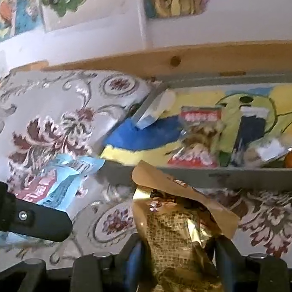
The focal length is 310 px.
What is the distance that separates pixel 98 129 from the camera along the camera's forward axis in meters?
0.51

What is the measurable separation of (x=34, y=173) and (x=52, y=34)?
18.96 inches

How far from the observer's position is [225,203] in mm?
339

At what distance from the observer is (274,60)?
0.50 metres

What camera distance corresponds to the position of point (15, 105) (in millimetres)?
547

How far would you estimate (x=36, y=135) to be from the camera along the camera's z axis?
0.51 meters

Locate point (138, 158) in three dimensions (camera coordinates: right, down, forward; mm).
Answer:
(-11, 17, 457)

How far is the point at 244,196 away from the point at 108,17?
54.7 cm

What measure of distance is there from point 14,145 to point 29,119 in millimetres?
61

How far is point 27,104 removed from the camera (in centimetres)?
54.7

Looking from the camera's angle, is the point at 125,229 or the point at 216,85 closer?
the point at 125,229

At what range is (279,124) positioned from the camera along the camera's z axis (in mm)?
429

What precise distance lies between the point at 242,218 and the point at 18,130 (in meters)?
0.39

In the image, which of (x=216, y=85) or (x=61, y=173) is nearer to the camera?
(x=61, y=173)

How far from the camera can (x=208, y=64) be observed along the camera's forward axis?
562mm

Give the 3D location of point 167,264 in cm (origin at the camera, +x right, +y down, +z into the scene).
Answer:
(0.8, 4.8, 12.2)

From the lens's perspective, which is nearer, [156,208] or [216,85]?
[156,208]
